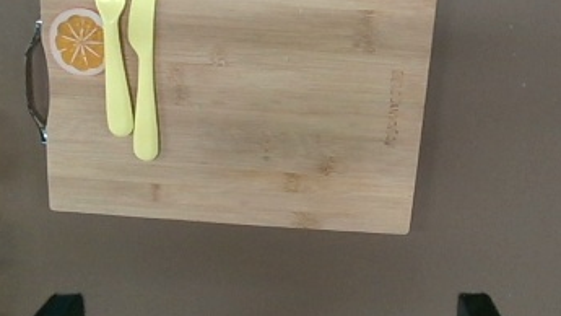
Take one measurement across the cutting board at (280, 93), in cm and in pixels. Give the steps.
Physical size ≈ 32.4 cm
Edges: (46, 77), (424, 104)
Apparent size = sqrt((424 - 46)^2 + (104 - 77)^2) = 379 px
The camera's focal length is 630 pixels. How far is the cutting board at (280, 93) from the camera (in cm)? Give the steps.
Depth = focal length * physical size / apparent size = 630 * 32.4 / 379 = 53.9 cm
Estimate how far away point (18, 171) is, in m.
0.570
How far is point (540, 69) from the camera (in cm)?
54.8
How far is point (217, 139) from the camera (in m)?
0.552
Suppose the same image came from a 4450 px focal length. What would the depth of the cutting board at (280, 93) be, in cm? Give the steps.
Depth = focal length * physical size / apparent size = 4450 * 32.4 / 379 = 380.4 cm
